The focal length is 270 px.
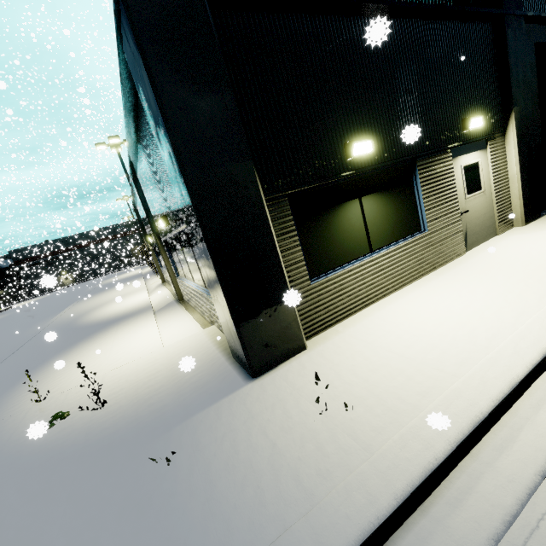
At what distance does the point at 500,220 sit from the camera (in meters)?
6.96

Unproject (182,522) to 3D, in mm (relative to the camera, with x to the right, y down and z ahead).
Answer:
(-731, 2026, 2217)

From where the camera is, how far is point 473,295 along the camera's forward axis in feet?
14.4

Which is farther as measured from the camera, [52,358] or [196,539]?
[52,358]

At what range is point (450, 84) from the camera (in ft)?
19.0

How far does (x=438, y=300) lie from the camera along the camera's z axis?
180 inches

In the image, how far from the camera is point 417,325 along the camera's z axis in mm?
3994

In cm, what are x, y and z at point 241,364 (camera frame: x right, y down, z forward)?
(-49, 143, 427)

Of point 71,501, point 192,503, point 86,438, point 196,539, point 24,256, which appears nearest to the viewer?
point 196,539

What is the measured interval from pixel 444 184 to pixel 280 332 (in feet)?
16.0

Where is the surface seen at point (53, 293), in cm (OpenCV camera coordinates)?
(-4101, 390, 5097)

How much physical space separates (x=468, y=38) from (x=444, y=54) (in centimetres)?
98

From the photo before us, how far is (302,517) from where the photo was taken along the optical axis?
199cm

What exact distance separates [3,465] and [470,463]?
5.52m

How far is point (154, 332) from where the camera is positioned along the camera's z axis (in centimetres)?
757

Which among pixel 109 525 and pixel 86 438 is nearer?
pixel 109 525

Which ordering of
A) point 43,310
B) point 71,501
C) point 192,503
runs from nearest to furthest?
point 192,503 < point 71,501 < point 43,310

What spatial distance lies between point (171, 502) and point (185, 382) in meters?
2.05

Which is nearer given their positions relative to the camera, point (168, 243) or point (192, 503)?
point (192, 503)

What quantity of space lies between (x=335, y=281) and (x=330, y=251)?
0.53m

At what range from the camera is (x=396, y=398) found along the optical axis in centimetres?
280

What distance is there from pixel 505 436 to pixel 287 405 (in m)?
2.00

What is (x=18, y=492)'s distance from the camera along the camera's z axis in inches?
122
